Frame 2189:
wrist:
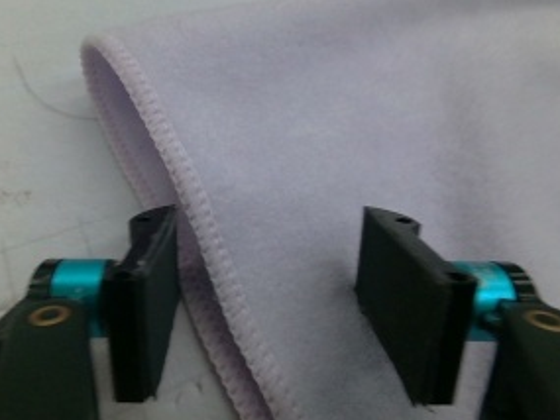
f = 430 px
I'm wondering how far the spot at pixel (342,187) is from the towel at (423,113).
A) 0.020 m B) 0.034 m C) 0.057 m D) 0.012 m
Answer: C
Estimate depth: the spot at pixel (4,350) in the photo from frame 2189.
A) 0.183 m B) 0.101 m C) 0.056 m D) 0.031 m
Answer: C
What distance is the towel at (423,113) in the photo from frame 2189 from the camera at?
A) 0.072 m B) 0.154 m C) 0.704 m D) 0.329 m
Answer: B
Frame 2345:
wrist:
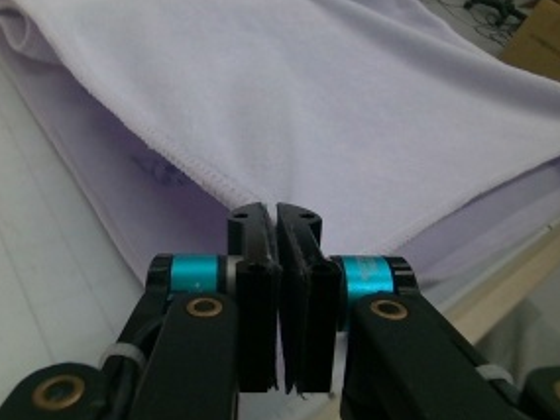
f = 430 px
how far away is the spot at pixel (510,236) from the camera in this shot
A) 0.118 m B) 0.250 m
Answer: B
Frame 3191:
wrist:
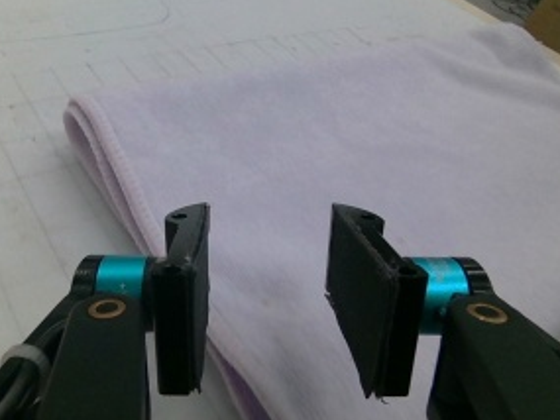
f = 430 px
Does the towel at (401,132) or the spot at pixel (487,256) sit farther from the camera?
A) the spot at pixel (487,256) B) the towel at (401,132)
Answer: B
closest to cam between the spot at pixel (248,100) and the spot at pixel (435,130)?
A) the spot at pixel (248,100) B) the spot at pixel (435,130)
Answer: A
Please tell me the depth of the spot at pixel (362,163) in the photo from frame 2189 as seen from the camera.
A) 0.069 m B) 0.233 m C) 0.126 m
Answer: C
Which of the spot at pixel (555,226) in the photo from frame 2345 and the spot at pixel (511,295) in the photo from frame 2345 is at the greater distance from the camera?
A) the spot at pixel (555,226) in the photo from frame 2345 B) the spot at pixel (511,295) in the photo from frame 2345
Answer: A
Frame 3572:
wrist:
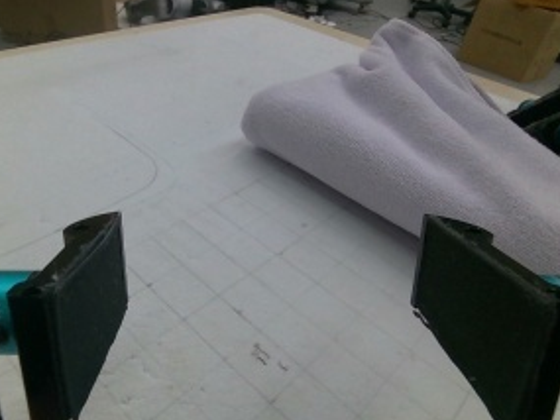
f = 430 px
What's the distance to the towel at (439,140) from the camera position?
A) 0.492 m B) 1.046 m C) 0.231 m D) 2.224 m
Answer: C
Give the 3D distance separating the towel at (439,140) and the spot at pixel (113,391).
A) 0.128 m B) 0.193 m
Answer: B
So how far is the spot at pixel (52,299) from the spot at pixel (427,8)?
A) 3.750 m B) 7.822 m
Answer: A
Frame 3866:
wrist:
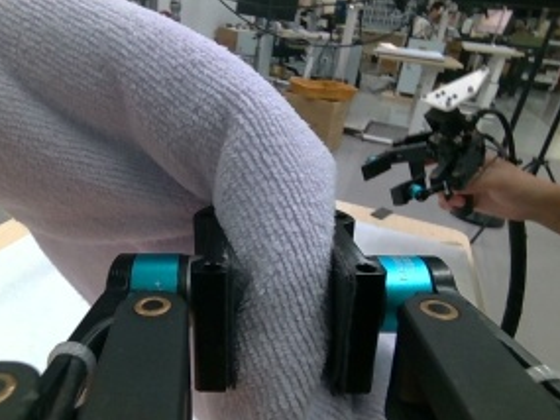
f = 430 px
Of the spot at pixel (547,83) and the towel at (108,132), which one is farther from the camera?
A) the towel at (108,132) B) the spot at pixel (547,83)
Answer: B
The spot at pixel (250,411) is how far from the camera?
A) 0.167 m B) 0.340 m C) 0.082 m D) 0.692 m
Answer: C
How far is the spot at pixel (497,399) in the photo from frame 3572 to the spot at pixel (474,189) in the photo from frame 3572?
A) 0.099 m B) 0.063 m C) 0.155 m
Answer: C
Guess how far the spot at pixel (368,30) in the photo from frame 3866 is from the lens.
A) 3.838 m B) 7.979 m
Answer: A
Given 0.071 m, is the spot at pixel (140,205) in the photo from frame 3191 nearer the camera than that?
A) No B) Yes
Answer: A
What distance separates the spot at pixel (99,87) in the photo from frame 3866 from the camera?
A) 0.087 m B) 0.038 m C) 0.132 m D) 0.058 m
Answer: A
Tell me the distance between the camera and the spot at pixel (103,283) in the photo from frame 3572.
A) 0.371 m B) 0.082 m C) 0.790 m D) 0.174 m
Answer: B
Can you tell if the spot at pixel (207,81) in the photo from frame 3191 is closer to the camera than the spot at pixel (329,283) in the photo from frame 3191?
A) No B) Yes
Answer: A
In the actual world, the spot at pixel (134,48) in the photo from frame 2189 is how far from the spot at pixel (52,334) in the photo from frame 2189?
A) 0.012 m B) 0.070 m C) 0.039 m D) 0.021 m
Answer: B
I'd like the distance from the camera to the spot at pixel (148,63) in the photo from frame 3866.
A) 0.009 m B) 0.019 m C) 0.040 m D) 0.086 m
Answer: D
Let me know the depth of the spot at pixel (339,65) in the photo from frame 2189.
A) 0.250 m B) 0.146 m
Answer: B
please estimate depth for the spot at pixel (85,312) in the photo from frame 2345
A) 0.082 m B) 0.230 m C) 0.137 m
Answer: C
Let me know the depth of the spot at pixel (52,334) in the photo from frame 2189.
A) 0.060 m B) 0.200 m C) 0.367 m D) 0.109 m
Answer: A
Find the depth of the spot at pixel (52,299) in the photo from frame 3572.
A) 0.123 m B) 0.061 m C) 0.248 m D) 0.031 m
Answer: B
